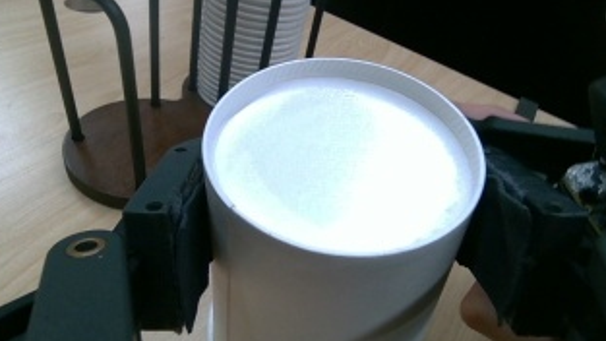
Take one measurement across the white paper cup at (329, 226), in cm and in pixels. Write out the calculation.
True span ~ 4.8 cm
Edges: (212, 226), (465, 226)
Span in the image = 465 - 212 = 253 px
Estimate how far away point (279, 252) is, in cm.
7.3
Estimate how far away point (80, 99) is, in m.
0.33
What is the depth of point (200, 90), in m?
0.33
